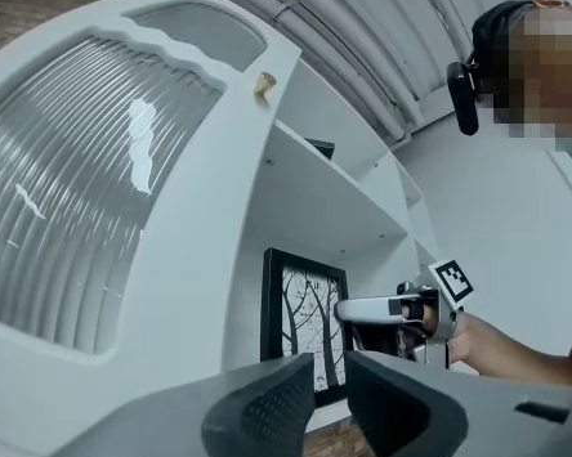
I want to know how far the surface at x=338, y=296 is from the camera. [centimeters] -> 20.7 centimeters
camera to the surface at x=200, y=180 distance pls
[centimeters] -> 13.4 centimeters
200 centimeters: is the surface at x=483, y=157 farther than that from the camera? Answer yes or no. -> no
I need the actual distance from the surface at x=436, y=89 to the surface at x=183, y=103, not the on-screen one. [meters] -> 1.804 meters
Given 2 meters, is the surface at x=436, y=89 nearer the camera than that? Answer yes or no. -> yes
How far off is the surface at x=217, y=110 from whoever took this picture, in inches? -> 6.6 inches
